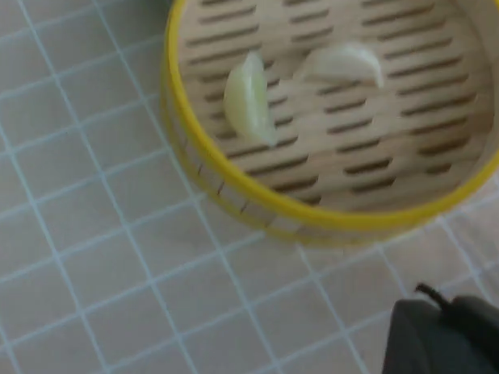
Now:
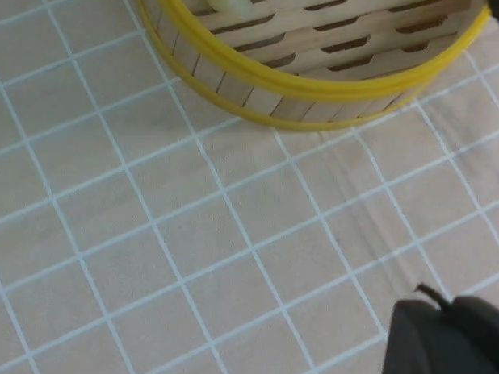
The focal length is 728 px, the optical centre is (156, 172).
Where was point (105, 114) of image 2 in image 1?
[132, 230]
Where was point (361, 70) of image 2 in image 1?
[383, 193]
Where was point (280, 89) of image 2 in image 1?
[301, 218]
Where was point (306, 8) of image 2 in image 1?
[329, 131]
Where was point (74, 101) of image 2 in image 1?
[103, 217]
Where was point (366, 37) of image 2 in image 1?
[388, 160]
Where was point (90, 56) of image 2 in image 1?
[118, 172]
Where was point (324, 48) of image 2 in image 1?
[347, 170]
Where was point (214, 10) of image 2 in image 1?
[238, 134]
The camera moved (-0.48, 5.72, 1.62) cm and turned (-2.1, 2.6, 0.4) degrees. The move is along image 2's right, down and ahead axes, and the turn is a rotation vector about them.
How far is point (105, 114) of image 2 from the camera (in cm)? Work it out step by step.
In image 1: (132, 230)
Lens distortion: small
Without the rotation = (132, 230) rotated by (2.1, -2.6, -0.4) degrees = (99, 204)
Disparity in y = 204 - 114 = 90 px
Pixels from centre = 204 - 172 = 32 px
Depth = (focal length * move down - pixels from centre * move ahead) / disparity = (728 * 5.72 - 32 * 1.62) / 90 = (4164.16 - 51.84) / 90 = 4112.32 / 90 = 45.7 cm
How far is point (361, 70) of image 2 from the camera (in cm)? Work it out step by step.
In image 1: (383, 193)
Lens distortion: small
Without the rotation = (383, 193) rotated by (2.1, -2.6, -0.4) degrees = (347, 165)
Disparity in y = 165 - 70 = 95 px
Pixels from centre = 165 - 172 = -7 px
Depth = (focal length * move down - pixels from centre * move ahead) / disparity = (728 * 5.72 - (-7) * 1.62) / 95 = (4164.16 - (-11.34)) / 95 = 4175.5 / 95 = 44.0 cm
